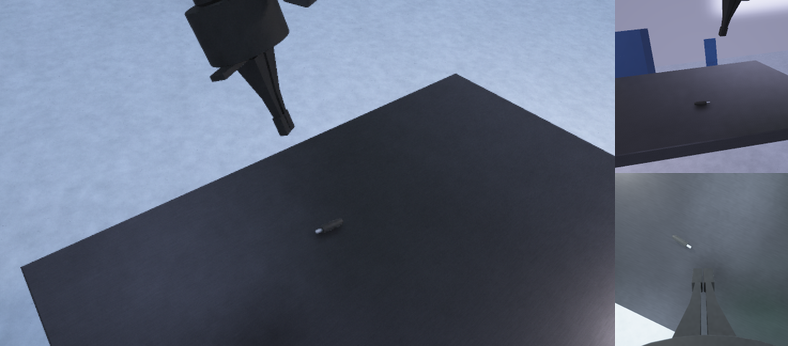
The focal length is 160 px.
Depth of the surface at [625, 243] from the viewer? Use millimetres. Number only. 351
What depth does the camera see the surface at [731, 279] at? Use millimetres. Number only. 340
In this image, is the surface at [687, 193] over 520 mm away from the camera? No.
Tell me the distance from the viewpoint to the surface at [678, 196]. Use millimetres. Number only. 344
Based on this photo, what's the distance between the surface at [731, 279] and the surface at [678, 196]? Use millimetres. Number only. 211
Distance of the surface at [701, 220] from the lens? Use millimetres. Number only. 342
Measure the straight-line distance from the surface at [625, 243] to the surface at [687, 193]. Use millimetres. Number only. 174
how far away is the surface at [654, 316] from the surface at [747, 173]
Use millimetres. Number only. 367
